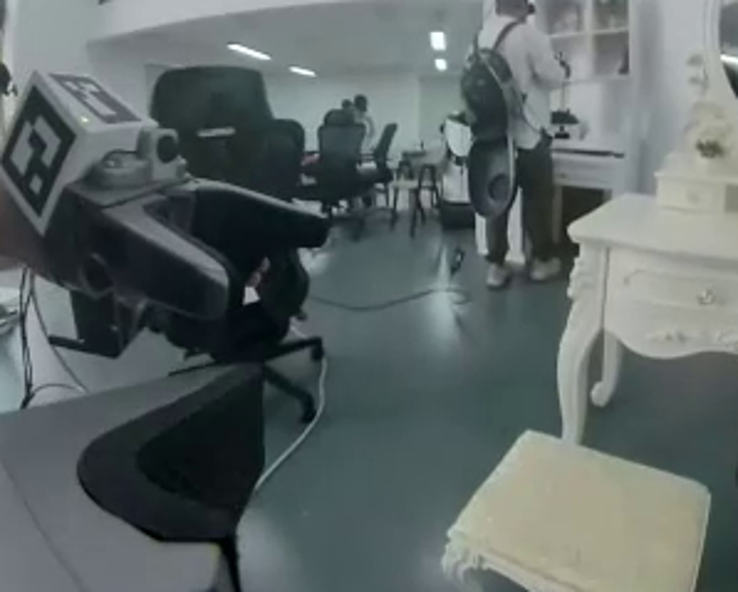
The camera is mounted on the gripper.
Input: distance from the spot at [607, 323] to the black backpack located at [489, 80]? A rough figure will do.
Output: Taking depth into account, the spot at [607, 323] and the black backpack located at [489, 80] are 1459 millimeters apart.
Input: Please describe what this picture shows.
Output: A room with a dark greenish floor has black office chairs, an ornate white dressing table with a cushioned stool, and a person standing with their back to the camera, while a dark device with a black-and-white square marker is on the left.
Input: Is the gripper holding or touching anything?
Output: Nothing that can be seen
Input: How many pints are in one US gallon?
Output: 8 pints
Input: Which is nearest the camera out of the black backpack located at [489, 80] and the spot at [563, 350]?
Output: In the depth comparison of the black backpack located at [489, 80] and the spot at [563, 350], the closer one is the spot at [563, 350].
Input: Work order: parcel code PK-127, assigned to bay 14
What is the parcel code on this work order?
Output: PK-127
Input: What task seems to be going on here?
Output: The gripper seems to be moving through a furnished room without handling anything, so the exact task isn't clear.
